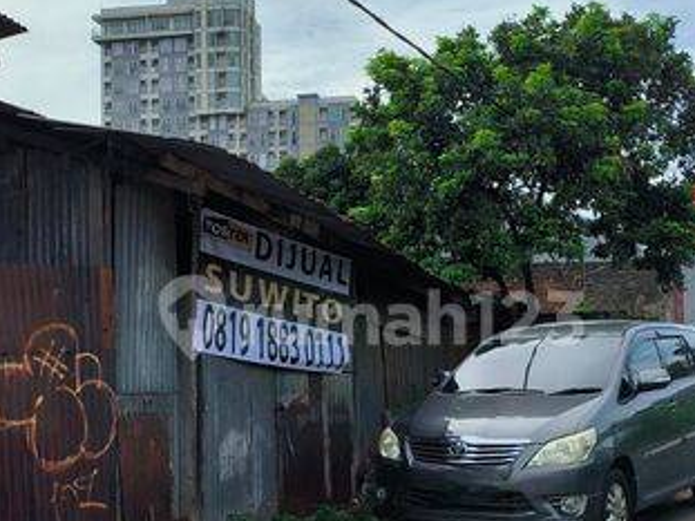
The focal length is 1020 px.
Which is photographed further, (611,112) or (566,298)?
(566,298)

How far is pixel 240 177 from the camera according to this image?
9.52m

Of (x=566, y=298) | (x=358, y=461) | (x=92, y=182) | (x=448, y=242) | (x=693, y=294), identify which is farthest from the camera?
(x=693, y=294)

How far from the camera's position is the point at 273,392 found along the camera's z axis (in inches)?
398

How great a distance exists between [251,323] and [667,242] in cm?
917

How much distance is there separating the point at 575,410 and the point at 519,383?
97cm

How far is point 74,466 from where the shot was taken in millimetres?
7659

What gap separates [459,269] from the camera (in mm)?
15036

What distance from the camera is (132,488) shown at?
821 centimetres

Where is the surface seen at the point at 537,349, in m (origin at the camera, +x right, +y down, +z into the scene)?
(1.78, 0.84, 9.51)

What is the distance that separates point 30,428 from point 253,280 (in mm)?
3140

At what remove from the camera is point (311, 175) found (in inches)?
791

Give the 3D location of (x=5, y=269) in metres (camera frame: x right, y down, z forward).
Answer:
(-2.45, 0.07, 7.38)

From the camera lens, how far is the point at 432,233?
582 inches

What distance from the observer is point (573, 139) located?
47.5 ft

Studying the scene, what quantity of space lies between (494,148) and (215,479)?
22.3ft

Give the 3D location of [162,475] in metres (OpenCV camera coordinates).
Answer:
(-1.56, 1.81, 8.54)

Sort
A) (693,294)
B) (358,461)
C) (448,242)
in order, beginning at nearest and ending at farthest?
(358,461), (448,242), (693,294)

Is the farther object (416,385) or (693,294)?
(693,294)

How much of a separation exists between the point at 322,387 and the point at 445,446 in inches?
122

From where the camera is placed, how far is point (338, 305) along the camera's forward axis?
38.0 feet

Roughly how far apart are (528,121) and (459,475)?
7.32m

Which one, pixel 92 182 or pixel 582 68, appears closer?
pixel 92 182
